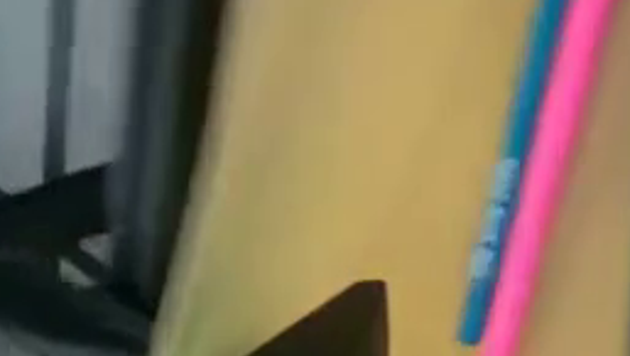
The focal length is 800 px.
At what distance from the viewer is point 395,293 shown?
9.02 inches

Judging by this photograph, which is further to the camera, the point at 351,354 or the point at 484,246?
the point at 484,246

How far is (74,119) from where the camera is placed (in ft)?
6.000

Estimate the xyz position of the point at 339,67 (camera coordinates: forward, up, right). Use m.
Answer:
(0.216, 0.029, 0.007)

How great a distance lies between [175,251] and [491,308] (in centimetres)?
11.3

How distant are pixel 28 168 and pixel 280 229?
187.0 cm

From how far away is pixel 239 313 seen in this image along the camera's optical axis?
27.3 cm

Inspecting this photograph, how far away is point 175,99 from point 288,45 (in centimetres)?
4.0

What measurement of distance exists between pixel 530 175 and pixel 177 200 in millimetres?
122

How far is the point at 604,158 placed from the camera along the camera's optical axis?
175 millimetres

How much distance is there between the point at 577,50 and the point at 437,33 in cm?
3.8

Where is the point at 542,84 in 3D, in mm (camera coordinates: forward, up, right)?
(177, 22, 52)

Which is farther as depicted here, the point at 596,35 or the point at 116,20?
the point at 116,20

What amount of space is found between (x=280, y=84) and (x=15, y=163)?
6.296ft

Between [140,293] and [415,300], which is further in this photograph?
[140,293]

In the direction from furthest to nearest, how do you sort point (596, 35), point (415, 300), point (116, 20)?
point (116, 20) → point (415, 300) → point (596, 35)

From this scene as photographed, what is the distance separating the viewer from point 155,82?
0.795ft

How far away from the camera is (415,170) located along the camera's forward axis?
0.691ft

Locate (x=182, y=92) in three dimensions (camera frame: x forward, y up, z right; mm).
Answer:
(243, 25, -37)

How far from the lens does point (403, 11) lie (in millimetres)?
198

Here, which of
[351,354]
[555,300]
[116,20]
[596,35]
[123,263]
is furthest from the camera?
[116,20]

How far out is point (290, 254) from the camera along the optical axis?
250 millimetres

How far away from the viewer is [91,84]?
5.755 feet
